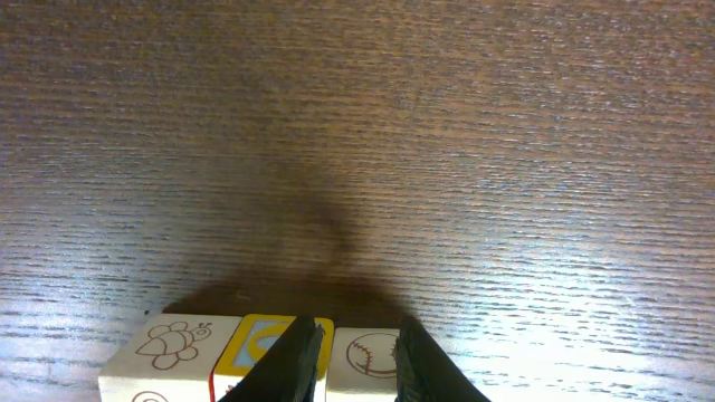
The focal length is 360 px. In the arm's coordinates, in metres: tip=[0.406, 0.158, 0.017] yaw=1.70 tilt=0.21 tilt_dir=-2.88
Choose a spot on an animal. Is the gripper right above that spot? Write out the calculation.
Animal: at (170, 344)
Spot straight below the gripper: (356, 288)
Error right in the picture: about -0.055 m
Error up in the picture: about -0.011 m
Picture right, in the arm's axes = (cos(yaw), sin(yaw)) = (cos(1.70), sin(1.70)) = (-0.129, 0.992)
Picture up, in the arm's axes = (-sin(yaw), cos(yaw)) = (-0.992, -0.129)
Move = error right * picture right + error up * picture up = -0.055 * (-0.129, 0.992) + (-0.011) * (-0.992, -0.129) = (0.018, -0.053) m
Goal = tip + move = (0.406, 0.158) + (0.018, -0.053) = (0.424, 0.105) m
Distance to move = sqrt(0.018^2 + (-0.053)^2) = 0.056 m
Lined up (within 0.02 m)? 0.056 >= 0.02, so no
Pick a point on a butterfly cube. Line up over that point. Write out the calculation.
Butterfly cube: at (158, 372)
Spot straight below the gripper: (356, 288)
Error right in the picture: about -0.053 m
Error up in the picture: about -0.012 m
Picture right, in the arm's axes = (cos(yaw), sin(yaw)) = (cos(1.70), sin(1.70)) = (-0.129, 0.992)
Picture up, in the arm's axes = (-sin(yaw), cos(yaw)) = (-0.992, -0.129)
Move = error right * picture right + error up * picture up = -0.053 * (-0.129, 0.992) + (-0.012) * (-0.992, -0.129) = (0.019, -0.051) m
Goal = tip + move = (0.406, 0.158) + (0.019, -0.051) = (0.425, 0.107) m
Distance to move = sqrt(0.019^2 + (-0.051)^2) = 0.054 m
Already lined up (within 0.02 m)? 0.054 >= 0.02, so no
